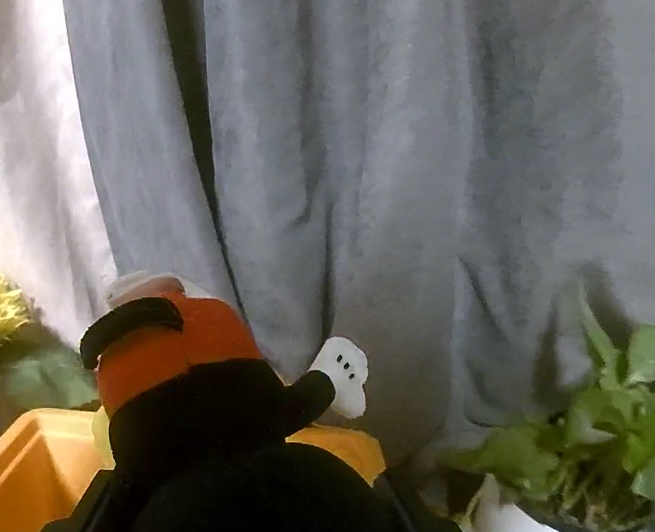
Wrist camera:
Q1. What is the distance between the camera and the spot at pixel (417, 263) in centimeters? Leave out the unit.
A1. 31.6

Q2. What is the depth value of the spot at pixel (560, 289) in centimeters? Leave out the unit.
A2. 32.9

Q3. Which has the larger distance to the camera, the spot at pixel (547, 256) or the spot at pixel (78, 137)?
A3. spot at pixel (78, 137)

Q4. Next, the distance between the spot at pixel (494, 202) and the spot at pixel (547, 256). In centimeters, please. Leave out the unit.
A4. 6.7

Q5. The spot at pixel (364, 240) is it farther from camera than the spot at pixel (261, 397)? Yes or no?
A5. Yes.

